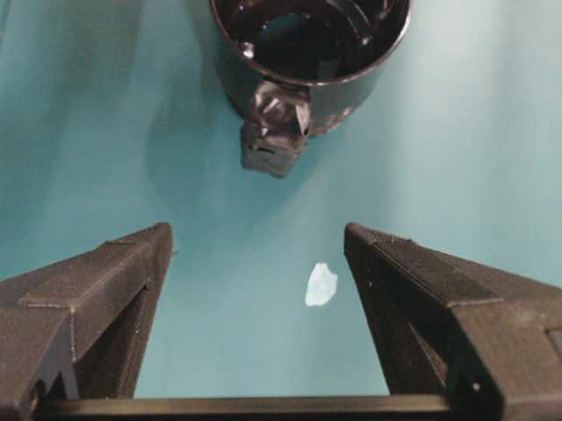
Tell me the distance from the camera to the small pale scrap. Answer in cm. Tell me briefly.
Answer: About 23.7 cm from the camera.
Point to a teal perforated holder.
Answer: I don't see a teal perforated holder.
